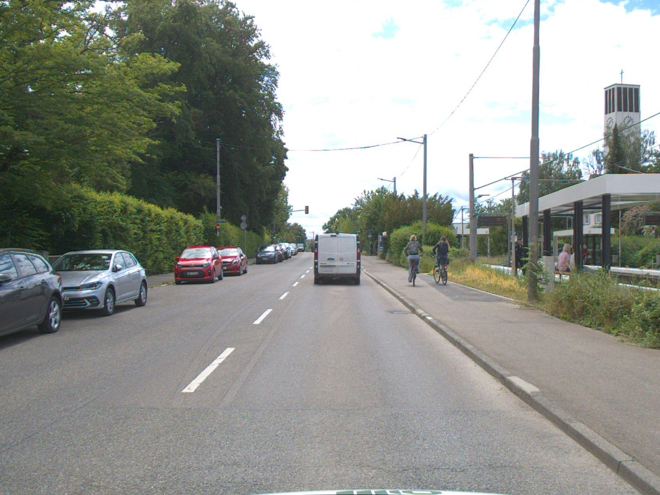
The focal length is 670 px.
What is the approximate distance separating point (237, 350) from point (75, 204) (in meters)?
13.4

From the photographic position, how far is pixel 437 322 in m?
13.0

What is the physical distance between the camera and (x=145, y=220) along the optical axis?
102ft

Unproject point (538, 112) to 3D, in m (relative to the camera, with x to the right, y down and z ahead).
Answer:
(5.44, -3.36, 17.20)

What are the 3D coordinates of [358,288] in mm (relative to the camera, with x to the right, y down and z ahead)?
(1052, 1458, 24510)

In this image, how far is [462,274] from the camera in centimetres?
3209

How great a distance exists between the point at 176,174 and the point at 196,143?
3835 millimetres

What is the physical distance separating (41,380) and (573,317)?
10313 mm

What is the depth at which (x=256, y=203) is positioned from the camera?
7639cm

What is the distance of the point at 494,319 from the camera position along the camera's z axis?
1376 centimetres

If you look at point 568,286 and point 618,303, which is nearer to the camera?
point 618,303

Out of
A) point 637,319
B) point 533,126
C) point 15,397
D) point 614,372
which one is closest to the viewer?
point 15,397

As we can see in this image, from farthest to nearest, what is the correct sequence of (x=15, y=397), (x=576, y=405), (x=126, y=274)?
(x=126, y=274) > (x=15, y=397) > (x=576, y=405)

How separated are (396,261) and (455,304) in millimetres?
35064

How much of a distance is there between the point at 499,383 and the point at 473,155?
30809mm

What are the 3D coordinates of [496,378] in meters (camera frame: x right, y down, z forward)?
(2.03, 1.51, 8.02)

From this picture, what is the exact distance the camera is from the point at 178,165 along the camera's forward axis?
67611 mm

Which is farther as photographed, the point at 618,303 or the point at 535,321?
the point at 535,321

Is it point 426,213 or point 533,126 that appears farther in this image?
point 426,213

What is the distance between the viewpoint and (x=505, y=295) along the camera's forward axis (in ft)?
64.8

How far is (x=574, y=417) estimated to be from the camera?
5692 millimetres

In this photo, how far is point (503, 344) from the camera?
33.2 ft

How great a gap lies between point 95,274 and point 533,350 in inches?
388
